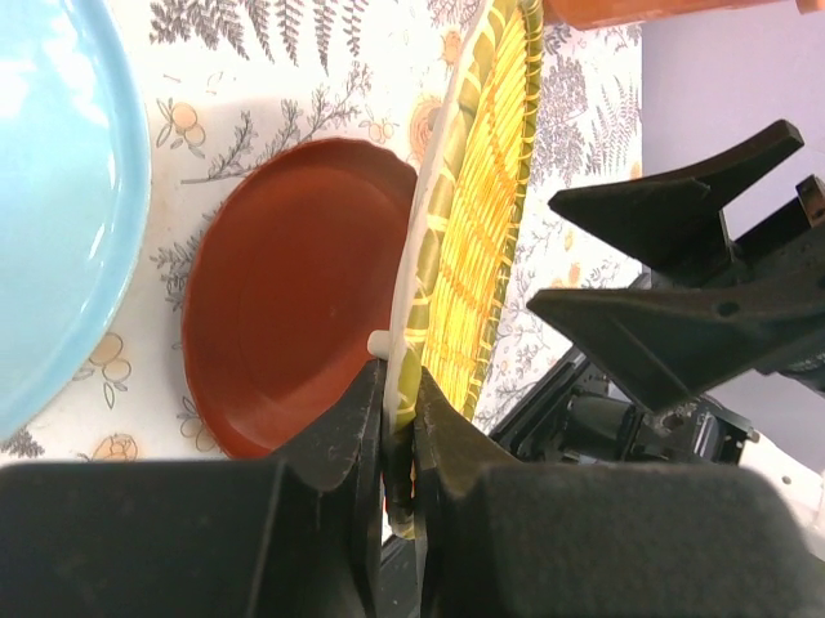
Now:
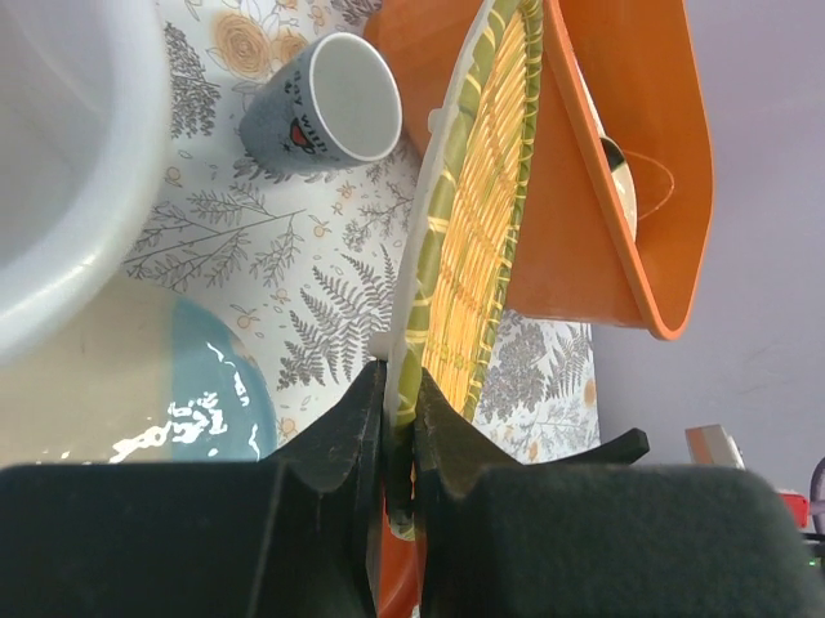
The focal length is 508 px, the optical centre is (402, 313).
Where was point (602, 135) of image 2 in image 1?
out of view
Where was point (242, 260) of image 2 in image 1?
out of view
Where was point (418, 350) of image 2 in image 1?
moved
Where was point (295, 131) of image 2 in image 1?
out of view
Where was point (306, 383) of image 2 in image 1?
[211, 45]
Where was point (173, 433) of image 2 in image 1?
out of view
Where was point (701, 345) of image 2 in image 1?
[795, 99]
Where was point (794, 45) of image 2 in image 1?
out of view
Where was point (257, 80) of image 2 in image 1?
out of view
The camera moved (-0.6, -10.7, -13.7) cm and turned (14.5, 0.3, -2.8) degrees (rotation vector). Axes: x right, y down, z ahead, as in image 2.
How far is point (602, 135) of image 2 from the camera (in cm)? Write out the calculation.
Match in image 1: out of view, so can't triangulate
Depth ≈ 50.2 cm
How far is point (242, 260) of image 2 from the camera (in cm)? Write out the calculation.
Match in image 1: out of view, so can't triangulate
Depth ≈ 32.1 cm
